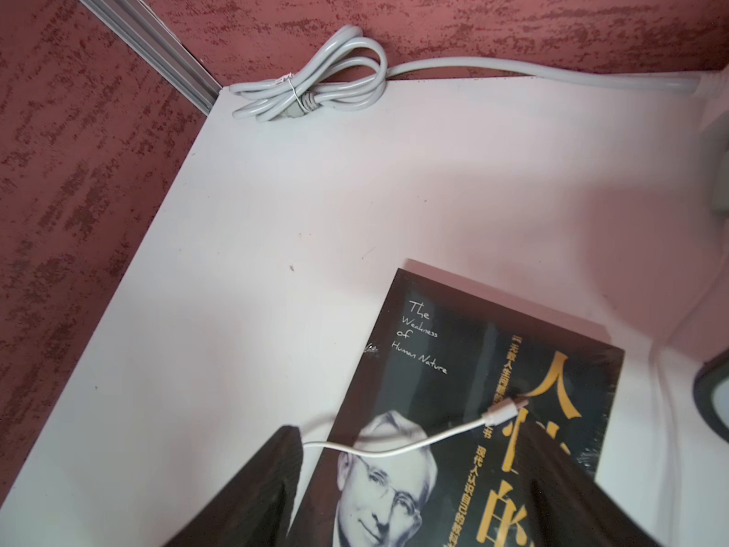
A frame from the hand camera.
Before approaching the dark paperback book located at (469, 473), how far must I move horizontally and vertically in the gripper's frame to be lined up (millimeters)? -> right by 35 mm, down by 85 mm
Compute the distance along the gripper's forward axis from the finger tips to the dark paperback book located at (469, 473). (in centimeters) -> about 4.4 cm
